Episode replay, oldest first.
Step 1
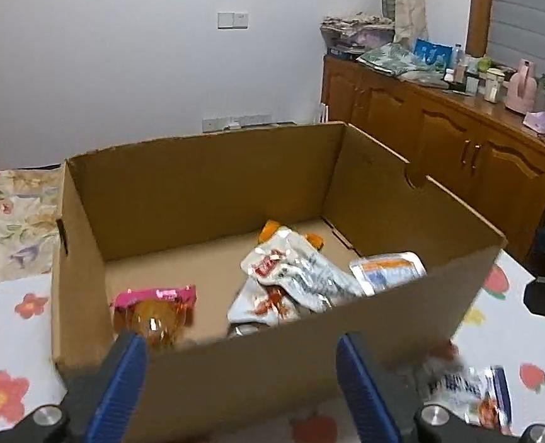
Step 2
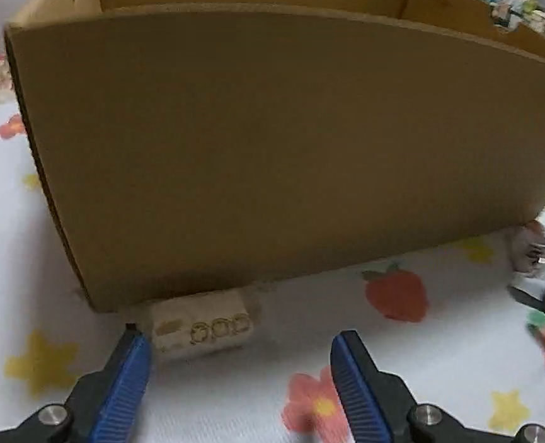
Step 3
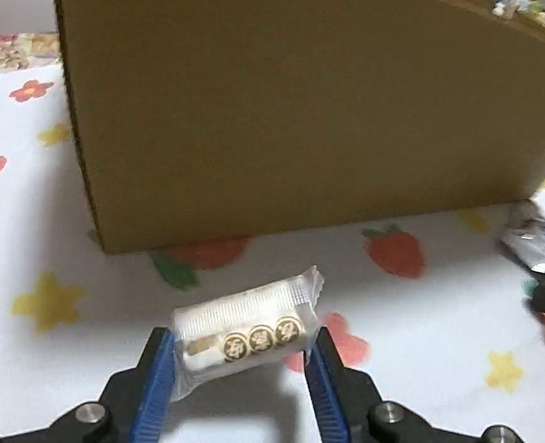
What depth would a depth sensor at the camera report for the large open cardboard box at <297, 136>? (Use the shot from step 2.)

115 millimetres from the camera.

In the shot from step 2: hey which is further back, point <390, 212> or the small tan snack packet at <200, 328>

Point <390, 212>.

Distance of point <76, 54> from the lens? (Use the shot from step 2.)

74 millimetres.

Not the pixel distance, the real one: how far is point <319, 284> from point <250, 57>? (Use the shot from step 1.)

Around 1977 millimetres.

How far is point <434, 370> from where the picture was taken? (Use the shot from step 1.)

Maybe 288 millimetres.

